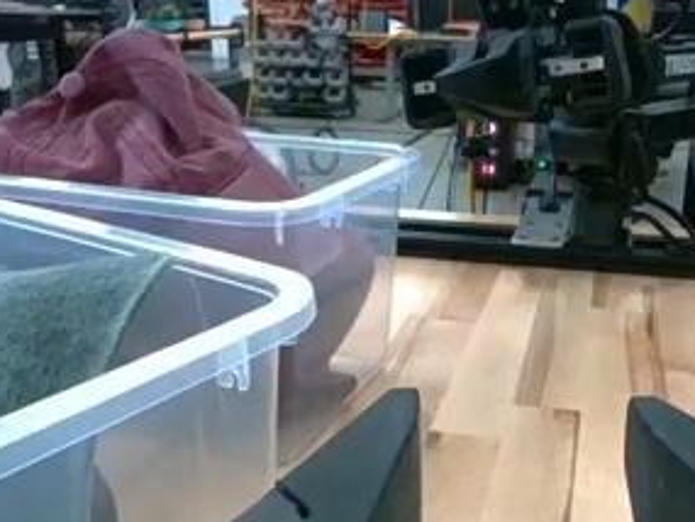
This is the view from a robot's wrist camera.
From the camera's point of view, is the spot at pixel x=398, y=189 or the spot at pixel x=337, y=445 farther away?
spot at pixel x=398, y=189
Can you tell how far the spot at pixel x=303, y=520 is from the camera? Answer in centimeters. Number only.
6.9
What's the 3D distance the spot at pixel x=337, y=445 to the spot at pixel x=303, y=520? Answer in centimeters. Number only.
1.9
